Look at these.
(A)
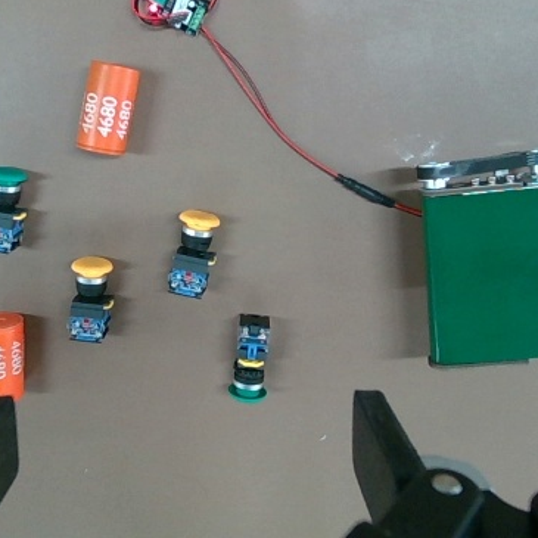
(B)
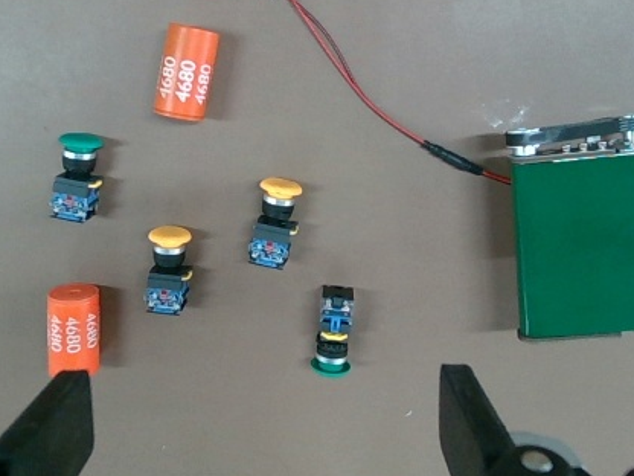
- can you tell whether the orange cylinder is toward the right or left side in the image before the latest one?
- left
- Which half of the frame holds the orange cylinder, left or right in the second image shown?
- left
